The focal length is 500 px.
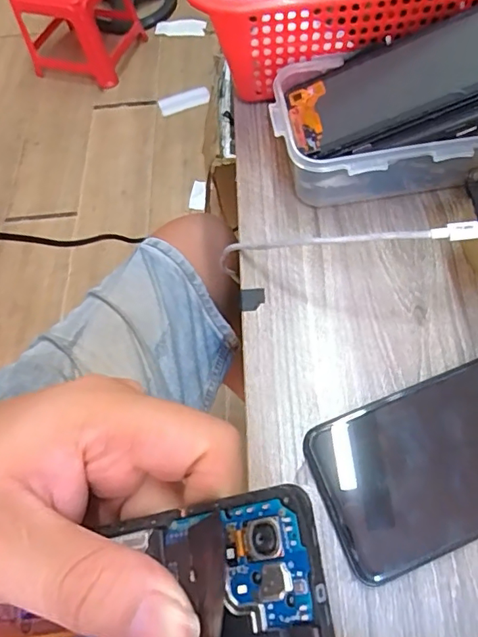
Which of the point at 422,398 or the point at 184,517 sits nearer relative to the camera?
the point at 184,517

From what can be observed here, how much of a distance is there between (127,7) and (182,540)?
181.2cm

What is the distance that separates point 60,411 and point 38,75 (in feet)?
5.654

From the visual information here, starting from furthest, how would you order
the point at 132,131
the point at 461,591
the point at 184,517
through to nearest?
the point at 132,131 > the point at 461,591 > the point at 184,517

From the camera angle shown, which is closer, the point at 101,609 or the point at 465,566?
the point at 101,609

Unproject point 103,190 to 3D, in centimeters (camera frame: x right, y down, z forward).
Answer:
(-36.7, -35.5, 138.3)

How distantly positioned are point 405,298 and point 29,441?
0.706 feet

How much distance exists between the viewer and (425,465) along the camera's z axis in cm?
24.2

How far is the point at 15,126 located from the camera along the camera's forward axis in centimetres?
154.9

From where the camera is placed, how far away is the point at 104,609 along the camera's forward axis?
0.143m

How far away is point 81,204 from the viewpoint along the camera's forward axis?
4.343ft

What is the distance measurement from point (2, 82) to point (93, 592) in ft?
6.300

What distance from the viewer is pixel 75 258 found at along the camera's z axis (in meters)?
1.200

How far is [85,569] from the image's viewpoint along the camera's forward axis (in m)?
0.146

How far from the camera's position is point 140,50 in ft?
5.402

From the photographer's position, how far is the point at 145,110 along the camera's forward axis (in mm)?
1434

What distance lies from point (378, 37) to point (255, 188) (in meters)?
0.132

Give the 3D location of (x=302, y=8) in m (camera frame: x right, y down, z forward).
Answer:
(0.039, -0.194, 0.297)

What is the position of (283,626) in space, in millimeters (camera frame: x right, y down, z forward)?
(12, 78, 132)

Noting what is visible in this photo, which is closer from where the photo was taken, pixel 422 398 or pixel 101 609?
pixel 101 609

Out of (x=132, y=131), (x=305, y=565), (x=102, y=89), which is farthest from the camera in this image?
(x=102, y=89)

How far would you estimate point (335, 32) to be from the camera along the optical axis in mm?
316

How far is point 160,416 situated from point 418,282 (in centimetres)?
19.5
